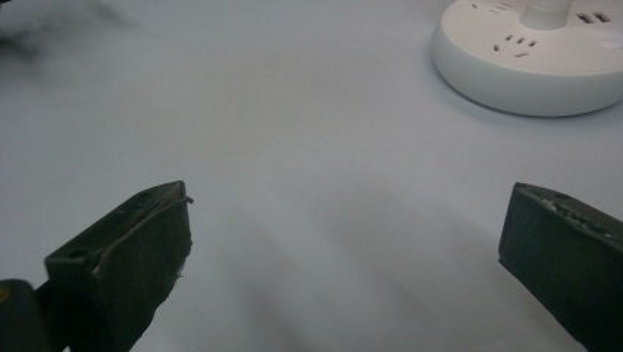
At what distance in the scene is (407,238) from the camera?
14.1 centimetres

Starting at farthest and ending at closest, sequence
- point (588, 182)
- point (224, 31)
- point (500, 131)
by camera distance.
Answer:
point (224, 31) > point (500, 131) > point (588, 182)

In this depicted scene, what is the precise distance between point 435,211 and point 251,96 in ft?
0.476

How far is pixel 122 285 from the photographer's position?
6.2 centimetres

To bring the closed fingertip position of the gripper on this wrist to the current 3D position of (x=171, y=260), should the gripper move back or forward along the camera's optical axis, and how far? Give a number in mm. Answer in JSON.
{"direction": "back", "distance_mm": 34}

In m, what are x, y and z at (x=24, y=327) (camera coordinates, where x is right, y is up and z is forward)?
(-0.043, -0.023, 0.048)

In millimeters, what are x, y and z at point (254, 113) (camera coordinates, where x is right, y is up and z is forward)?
(-37, 41, 211)

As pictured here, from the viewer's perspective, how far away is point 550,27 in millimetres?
181

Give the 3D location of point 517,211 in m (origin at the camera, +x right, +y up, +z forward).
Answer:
(0.052, -0.009, 0.080)

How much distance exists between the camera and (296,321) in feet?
0.404

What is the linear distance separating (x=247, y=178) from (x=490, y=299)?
125 mm

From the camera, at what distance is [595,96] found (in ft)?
0.522

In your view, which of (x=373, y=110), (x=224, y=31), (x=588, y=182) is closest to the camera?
(x=588, y=182)

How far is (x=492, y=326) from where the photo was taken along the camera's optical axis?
0.114 m

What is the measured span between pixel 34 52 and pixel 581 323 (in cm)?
43.8

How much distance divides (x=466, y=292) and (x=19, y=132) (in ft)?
0.978

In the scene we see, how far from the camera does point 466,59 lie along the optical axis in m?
0.181

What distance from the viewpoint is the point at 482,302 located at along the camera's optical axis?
4.72 inches

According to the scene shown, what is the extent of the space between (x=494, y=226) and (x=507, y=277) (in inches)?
0.94

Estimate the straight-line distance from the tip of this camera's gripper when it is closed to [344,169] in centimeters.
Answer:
6.0

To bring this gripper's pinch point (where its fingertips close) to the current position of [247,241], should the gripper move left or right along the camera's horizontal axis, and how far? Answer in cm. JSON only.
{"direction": "left", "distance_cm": 3.8}

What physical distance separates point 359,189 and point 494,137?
0.082m

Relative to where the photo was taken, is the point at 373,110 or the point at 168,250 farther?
the point at 373,110

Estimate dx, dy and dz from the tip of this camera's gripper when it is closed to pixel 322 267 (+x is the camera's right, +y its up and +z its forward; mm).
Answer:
(-4, -33, 24)

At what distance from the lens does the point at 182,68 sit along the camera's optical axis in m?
0.260

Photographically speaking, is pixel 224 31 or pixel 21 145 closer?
pixel 21 145

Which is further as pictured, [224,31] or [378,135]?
[224,31]
